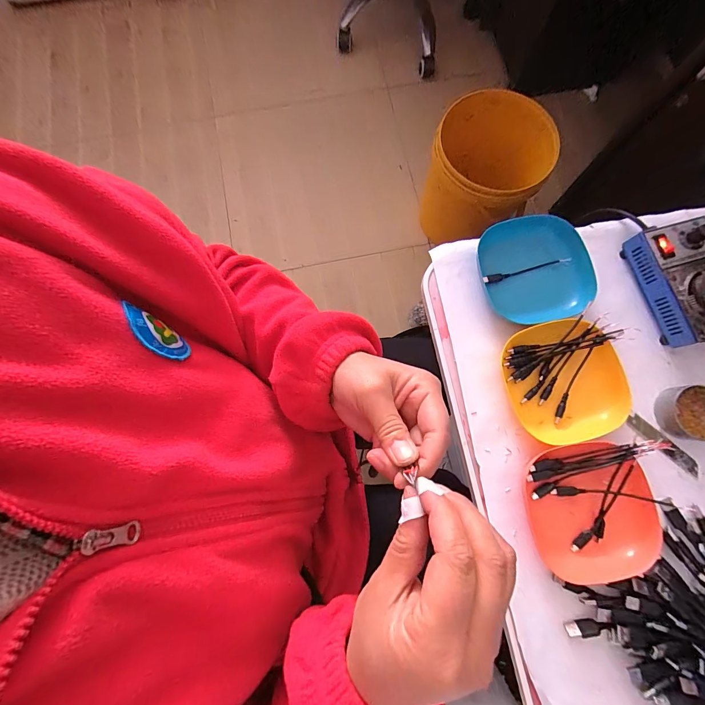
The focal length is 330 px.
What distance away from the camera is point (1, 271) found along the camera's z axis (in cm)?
16.0

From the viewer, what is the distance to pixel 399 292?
3.420ft

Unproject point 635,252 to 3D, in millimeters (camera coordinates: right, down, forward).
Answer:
(366, -129, 433)

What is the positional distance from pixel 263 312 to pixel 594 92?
1506 mm

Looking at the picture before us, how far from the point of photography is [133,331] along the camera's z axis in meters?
0.204

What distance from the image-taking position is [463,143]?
891 mm

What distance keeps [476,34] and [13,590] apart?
1.594 m

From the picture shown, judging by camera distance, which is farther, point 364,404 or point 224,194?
point 224,194

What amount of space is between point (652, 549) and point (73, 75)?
1903 mm

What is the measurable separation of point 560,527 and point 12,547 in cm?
46.9

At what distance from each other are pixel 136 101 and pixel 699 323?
63.33 inches

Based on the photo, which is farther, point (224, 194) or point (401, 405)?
point (224, 194)

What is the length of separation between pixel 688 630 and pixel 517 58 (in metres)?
1.475

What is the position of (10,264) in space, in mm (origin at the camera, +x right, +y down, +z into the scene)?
(-167, -43, 163)

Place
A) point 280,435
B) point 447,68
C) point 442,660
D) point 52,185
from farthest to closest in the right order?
point 447,68, point 280,435, point 52,185, point 442,660

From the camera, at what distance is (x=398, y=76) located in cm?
120.0

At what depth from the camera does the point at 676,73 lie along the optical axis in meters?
0.622

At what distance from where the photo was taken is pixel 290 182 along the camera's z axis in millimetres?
1183

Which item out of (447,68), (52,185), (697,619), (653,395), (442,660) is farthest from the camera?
(447,68)

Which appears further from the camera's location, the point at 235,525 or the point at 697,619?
the point at 697,619

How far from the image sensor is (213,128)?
1062mm

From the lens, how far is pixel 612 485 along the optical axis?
1.227 ft

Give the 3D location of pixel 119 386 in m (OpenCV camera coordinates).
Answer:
(-0.129, 0.019, 0.185)
